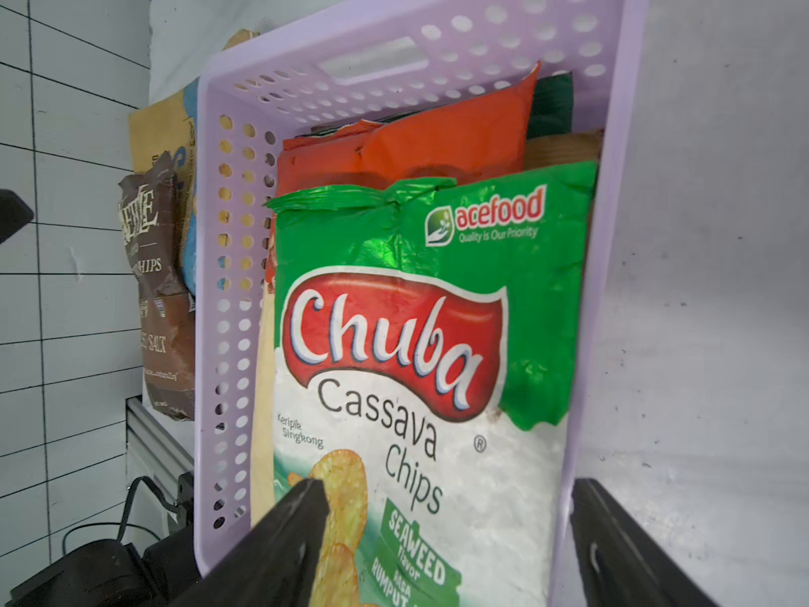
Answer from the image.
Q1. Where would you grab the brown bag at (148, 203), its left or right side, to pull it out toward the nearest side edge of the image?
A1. left

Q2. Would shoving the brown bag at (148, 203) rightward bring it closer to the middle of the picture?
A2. yes

